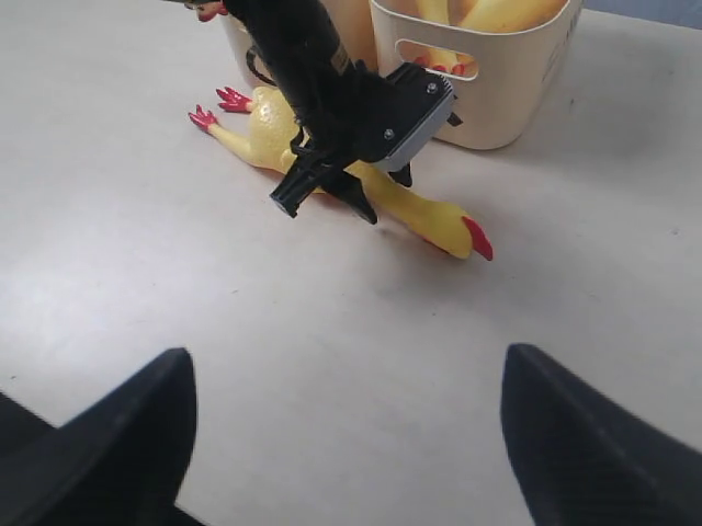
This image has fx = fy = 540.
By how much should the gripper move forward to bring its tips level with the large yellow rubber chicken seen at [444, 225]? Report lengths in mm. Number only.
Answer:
318
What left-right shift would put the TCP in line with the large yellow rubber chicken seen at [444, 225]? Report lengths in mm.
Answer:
83 right
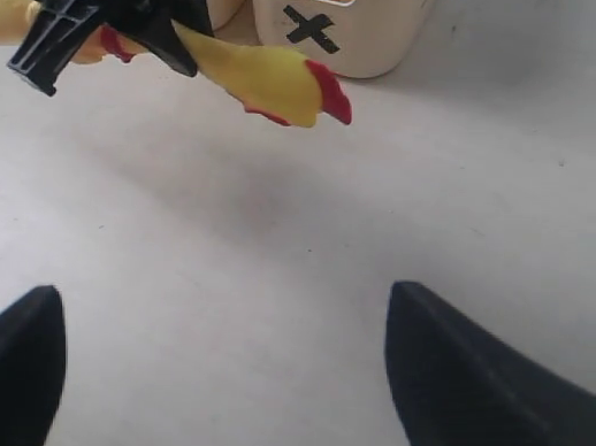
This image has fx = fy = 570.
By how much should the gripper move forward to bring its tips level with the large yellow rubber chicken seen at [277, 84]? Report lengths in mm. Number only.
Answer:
201
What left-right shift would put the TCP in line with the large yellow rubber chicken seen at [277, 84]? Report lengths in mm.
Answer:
31 right
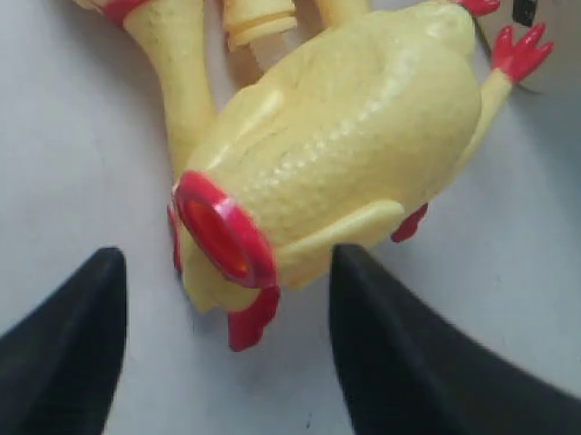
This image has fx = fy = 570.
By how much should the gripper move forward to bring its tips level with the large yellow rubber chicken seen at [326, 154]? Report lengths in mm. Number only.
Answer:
77
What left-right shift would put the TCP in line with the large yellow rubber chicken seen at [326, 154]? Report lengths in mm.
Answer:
34 right
